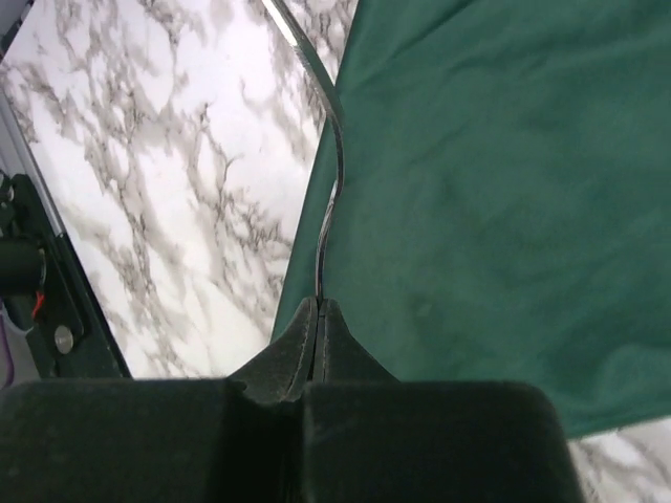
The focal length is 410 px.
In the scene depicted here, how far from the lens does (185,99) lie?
33.9 cm

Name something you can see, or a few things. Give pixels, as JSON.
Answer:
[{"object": "fork", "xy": [338, 147]}]

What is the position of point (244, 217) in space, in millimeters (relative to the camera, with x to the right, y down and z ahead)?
(-72, -28, 318)

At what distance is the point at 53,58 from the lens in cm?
41.6

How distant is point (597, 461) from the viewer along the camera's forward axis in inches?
8.72

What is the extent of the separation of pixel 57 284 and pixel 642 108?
50.5cm

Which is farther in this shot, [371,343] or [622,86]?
[371,343]

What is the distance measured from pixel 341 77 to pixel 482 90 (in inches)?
3.53

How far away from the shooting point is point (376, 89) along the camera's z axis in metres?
0.258

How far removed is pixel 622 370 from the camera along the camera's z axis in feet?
0.696

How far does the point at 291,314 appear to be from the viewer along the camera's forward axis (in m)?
0.298

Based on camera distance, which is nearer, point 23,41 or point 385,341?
point 385,341

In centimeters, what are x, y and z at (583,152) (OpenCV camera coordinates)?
(12.9, -5.3, 21.4)

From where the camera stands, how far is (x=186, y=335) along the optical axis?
35.5cm

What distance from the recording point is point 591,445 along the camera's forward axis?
22.2cm

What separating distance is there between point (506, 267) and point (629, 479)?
127 millimetres

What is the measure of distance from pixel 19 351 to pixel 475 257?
1.710 ft
